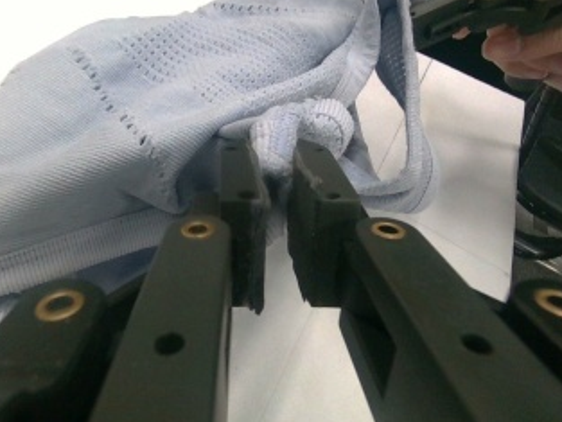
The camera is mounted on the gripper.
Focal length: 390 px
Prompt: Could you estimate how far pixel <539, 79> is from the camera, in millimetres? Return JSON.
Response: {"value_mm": 268}

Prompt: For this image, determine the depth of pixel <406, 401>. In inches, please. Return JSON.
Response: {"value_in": 2.5}

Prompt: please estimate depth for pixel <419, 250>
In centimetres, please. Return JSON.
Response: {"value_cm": 7.7}

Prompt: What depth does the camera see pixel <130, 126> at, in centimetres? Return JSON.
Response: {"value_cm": 11.4}

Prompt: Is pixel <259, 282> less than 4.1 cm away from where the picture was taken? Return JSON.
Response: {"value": false}

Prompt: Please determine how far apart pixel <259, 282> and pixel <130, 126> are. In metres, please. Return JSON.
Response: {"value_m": 0.061}

